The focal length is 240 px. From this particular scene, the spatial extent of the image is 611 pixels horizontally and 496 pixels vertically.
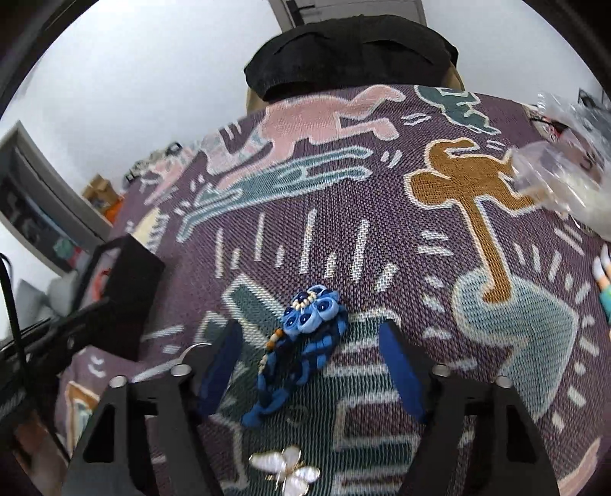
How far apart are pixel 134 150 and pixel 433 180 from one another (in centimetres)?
219.3

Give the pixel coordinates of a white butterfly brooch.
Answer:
(285,471)

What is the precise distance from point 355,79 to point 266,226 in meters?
0.42

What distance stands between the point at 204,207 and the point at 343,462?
28.3cm

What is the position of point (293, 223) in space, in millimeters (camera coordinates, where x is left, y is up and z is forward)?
(13, 34, 198)

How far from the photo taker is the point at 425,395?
0.06 meters

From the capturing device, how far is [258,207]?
22.4 cm

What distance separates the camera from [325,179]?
0.705 ft

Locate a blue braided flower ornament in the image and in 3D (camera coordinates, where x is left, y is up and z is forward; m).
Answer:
[302, 343], at (0.004, -0.048, 0.135)

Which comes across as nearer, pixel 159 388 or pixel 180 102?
pixel 159 388

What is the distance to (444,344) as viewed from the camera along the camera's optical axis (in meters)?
0.11

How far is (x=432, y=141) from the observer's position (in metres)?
0.21

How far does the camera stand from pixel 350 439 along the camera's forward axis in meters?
0.10

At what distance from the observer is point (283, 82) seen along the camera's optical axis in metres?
0.38

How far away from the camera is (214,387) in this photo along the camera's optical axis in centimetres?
7.7

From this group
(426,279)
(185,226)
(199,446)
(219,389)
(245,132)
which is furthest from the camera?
(245,132)

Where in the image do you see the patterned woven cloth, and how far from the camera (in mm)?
(477, 324), 112 mm

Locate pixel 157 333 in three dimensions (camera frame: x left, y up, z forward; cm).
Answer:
(14.1, -6.6, 18.0)

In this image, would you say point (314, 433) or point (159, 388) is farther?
point (314, 433)

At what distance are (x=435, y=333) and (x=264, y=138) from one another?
12.56 inches
